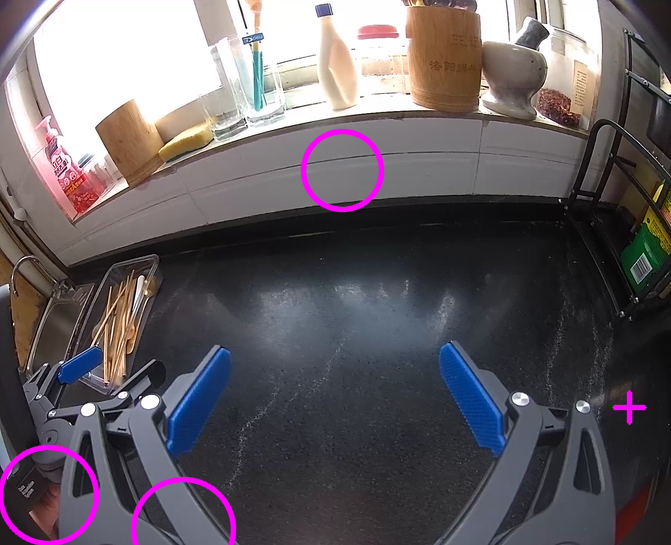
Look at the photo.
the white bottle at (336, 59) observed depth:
230 mm
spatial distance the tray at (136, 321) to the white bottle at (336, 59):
515 mm
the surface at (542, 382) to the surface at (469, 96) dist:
346 mm
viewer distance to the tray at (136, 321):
356 mm
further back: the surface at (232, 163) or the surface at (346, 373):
the surface at (232, 163)
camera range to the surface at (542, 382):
203 mm
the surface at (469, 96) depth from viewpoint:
225 mm
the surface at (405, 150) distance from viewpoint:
298 mm
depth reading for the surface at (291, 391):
260 mm
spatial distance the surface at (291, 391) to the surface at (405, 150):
323 mm
